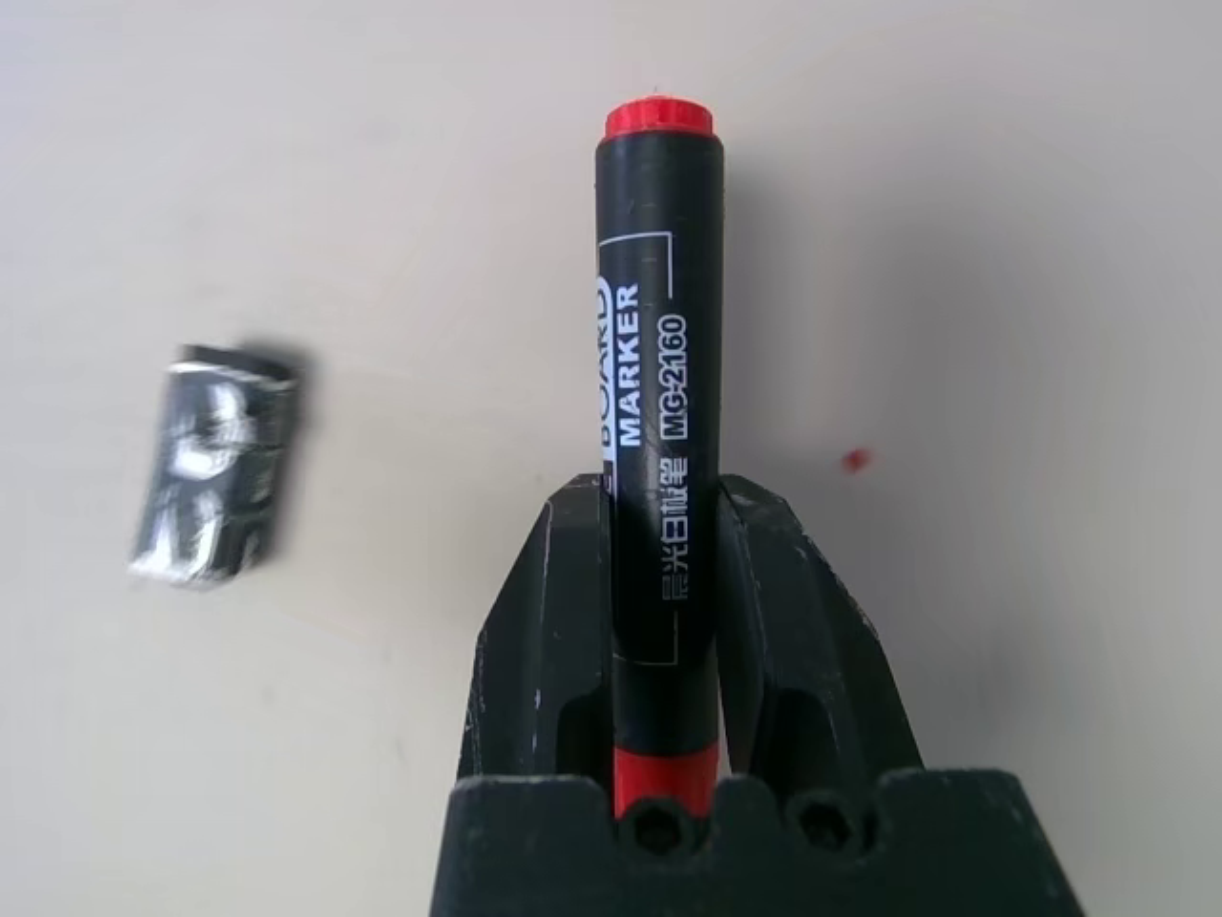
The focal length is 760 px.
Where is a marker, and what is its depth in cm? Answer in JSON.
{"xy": [659, 163], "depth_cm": 10.4}
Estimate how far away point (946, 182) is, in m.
0.153
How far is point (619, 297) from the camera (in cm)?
10.9
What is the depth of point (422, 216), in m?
0.152
